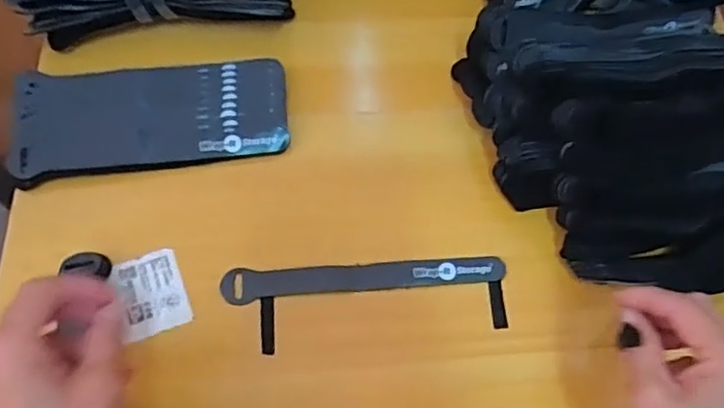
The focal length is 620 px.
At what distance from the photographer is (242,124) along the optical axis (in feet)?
1.60

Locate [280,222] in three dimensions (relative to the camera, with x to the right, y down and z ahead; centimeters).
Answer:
(-6.1, 1.4, 47.0)

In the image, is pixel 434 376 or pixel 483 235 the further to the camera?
pixel 483 235

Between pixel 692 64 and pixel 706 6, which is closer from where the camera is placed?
pixel 692 64

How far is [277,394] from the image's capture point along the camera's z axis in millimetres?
414

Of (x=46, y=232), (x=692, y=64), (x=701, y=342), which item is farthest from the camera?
(x=46, y=232)

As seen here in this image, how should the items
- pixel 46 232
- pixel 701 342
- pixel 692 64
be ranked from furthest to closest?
pixel 46 232, pixel 692 64, pixel 701 342

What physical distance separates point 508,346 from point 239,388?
185 mm

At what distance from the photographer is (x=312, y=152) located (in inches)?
19.77

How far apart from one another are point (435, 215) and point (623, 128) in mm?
150

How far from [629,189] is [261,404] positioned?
0.948ft

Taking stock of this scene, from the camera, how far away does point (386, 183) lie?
495 mm

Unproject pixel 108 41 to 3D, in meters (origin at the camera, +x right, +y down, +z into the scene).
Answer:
(-0.209, -0.134, 0.535)

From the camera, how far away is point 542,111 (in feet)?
1.41

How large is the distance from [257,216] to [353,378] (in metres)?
0.14

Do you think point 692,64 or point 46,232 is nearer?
point 692,64

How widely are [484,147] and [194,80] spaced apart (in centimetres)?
23.7

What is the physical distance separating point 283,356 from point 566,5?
0.37 metres

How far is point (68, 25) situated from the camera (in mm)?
521

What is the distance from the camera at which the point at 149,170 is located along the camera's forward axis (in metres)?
0.48

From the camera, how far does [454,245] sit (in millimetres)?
460

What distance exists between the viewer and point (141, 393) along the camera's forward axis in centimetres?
39.7

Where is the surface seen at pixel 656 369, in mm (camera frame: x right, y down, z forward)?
(153, 86, 309)
